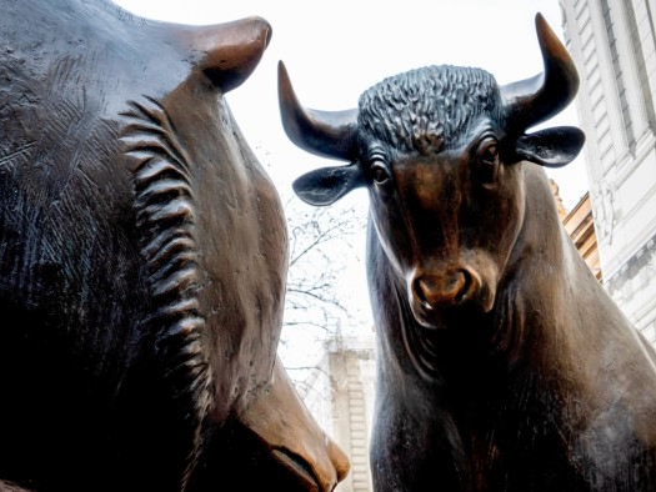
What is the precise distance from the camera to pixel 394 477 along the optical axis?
10.4 ft

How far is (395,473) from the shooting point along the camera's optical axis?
317 centimetres

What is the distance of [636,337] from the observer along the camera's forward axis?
3.37m

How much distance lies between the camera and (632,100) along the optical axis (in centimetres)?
1639

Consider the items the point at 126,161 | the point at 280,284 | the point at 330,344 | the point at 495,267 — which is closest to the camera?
the point at 126,161

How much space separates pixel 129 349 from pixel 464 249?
195cm

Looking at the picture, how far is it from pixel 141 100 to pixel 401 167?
6.28 ft

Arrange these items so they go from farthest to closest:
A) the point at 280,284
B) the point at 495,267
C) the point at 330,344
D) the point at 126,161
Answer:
the point at 330,344, the point at 495,267, the point at 280,284, the point at 126,161

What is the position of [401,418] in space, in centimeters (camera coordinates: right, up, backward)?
(22, -52, -316)

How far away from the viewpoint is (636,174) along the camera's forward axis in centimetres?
1581

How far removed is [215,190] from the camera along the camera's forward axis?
0.94 m

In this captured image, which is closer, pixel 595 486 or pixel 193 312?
pixel 193 312

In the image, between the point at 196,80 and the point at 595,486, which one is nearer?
the point at 196,80

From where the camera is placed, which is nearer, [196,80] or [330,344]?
[196,80]

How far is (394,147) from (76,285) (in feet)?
6.75

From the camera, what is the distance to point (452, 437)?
9.97ft

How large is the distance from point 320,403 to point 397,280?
22.5 metres

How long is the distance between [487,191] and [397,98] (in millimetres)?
370

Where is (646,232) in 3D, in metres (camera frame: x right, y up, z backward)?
(4.61, 0.19, -15.30)

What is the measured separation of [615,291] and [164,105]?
16073 millimetres

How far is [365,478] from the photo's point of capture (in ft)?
114

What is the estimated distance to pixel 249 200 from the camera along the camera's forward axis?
101 cm

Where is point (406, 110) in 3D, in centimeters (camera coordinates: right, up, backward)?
(22, 37, -289)
